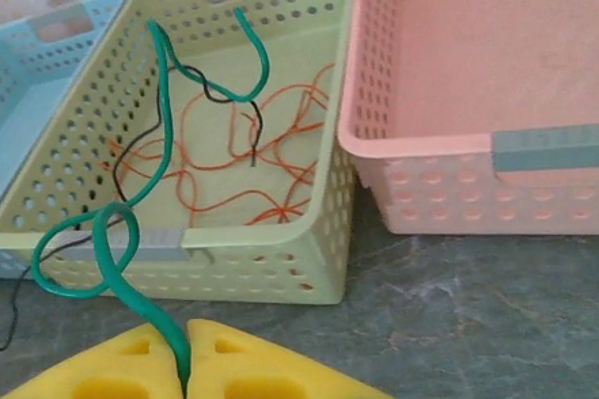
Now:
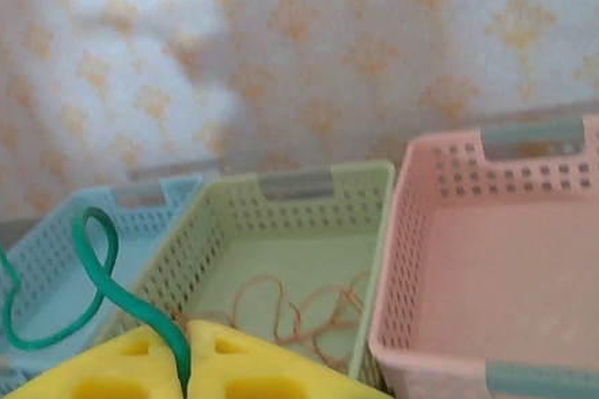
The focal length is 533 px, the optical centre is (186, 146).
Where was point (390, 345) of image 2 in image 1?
[364, 136]
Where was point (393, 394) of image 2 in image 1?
[370, 193]
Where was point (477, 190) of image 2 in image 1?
out of view
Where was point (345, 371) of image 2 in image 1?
[313, 178]
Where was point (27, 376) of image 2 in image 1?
out of view
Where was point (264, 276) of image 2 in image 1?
[213, 90]
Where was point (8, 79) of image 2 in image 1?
out of view
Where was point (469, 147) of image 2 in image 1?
out of view
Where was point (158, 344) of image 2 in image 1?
on the gripper
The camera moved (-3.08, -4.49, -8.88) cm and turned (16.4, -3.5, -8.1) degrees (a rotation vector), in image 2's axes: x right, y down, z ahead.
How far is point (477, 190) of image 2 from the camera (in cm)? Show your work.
In image 1: out of view, so can't triangulate
Depth by eye ~ 52.7 cm
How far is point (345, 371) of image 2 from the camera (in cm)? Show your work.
In image 1: (313, 178)
Lens distortion: small
Without the rotation = (313, 178) rotated by (-16.4, 3.5, 8.1) degrees = (340, 362)
Disparity in y = 362 - 371 = -9 px, too small to triangulate
Depth by eye ~ 41.0 cm
